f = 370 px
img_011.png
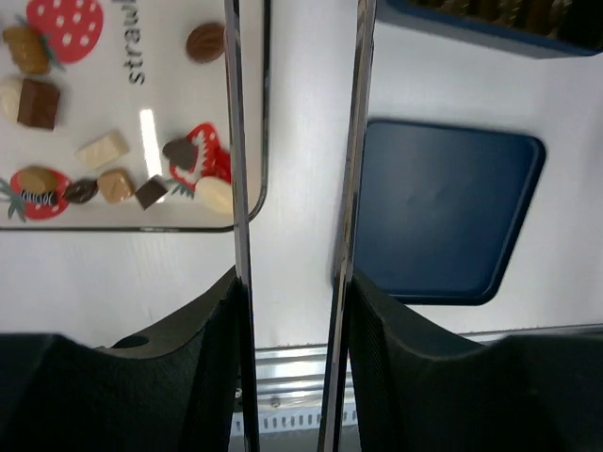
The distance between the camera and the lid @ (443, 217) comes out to 37 centimetres.
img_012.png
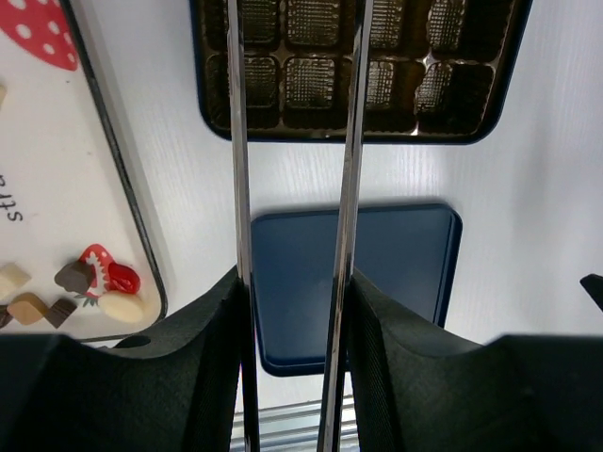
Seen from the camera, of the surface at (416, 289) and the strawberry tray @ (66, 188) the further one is the surface at (416, 289).
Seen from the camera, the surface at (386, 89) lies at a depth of 24 centimetres.
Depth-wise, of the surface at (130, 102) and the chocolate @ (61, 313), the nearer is the surface at (130, 102).
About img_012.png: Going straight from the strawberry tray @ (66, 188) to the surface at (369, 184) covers 24 centimetres.
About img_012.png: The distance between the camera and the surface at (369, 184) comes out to 30 centimetres.
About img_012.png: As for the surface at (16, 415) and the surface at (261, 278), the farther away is the surface at (261, 278).
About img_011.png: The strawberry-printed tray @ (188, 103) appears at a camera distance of 30 centimetres.
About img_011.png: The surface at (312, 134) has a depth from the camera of 32 centimetres.
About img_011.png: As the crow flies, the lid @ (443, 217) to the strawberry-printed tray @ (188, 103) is 26 centimetres.
